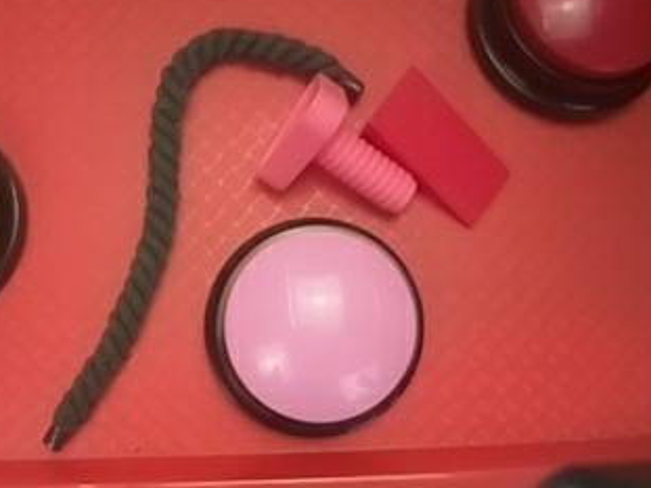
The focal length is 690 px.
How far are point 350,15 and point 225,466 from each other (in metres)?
0.199

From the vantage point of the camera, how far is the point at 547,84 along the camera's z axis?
297mm

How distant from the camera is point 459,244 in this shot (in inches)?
11.69

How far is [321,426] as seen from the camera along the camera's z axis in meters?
0.254

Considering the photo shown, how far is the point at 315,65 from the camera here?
0.298 m

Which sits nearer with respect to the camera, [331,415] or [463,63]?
[331,415]

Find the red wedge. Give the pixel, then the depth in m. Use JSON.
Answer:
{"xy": [442, 143], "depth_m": 0.289}

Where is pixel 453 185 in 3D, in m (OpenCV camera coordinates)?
(0.052, -0.024, 0.291)

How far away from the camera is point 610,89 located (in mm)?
293

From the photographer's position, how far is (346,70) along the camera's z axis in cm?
29.8

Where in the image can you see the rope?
[155,237]

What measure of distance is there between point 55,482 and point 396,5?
0.246m

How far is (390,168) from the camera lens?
11.11 inches

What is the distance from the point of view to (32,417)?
267mm

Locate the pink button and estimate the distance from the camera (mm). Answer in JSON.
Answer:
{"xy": [319, 325], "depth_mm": 251}

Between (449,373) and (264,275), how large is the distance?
0.297ft

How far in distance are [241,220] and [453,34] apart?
0.406ft

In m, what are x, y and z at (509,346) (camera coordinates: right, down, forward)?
(0.077, 0.042, 0.291)
